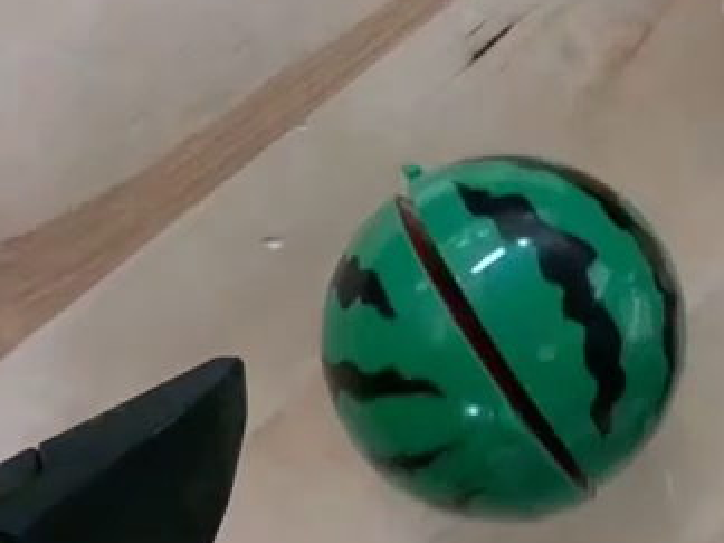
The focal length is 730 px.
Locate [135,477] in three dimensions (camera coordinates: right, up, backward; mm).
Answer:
(-23, -21, -78)

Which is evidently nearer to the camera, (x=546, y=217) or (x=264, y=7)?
(x=546, y=217)

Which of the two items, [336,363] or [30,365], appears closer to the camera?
[336,363]

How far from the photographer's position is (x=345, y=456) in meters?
0.158

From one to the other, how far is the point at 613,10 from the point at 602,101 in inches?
0.82

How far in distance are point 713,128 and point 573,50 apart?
3.8cm

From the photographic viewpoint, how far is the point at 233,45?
153 millimetres

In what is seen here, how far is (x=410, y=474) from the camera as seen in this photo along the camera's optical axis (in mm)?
111

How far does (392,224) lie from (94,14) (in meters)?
0.082

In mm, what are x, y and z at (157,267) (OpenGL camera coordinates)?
(-41, 1, -154)

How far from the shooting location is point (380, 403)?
4.25 inches

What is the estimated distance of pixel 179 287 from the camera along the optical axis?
155mm

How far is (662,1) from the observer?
15.8cm

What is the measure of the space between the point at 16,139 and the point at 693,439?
0.161m

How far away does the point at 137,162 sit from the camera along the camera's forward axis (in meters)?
0.153

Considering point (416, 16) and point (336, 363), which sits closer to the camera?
point (336, 363)

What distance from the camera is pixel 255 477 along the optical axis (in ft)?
0.517

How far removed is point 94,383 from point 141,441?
0.081m

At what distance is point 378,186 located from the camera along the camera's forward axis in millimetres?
156

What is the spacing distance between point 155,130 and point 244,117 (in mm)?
18

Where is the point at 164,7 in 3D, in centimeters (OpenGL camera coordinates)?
(-3.9, 5.3, -15.2)
